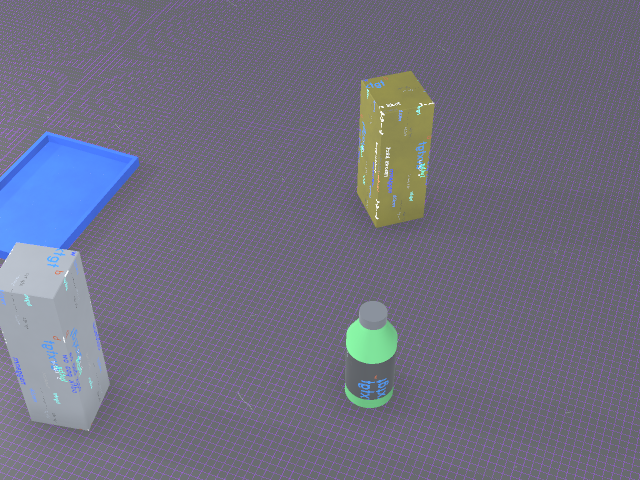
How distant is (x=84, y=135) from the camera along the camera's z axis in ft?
4.872

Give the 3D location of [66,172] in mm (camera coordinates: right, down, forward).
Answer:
(-362, -96, 1418)

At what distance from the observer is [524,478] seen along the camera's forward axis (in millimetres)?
1057

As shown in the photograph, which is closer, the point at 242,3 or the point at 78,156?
the point at 78,156

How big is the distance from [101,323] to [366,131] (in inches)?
16.27

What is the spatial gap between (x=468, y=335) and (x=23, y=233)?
0.601 meters

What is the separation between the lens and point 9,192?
1386 millimetres

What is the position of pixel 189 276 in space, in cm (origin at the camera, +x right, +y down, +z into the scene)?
(-16.7, 4.7, 127.3)

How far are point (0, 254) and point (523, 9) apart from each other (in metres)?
0.993

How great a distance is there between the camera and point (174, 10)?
174.3 cm

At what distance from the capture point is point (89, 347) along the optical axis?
1065 millimetres

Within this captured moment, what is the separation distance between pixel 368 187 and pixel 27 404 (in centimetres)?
52.0

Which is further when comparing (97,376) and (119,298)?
(119,298)

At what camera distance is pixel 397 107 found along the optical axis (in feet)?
3.993

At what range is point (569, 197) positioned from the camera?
4.545 ft

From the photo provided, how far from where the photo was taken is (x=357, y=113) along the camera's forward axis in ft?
5.006

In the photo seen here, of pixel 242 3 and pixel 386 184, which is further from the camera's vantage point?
pixel 242 3
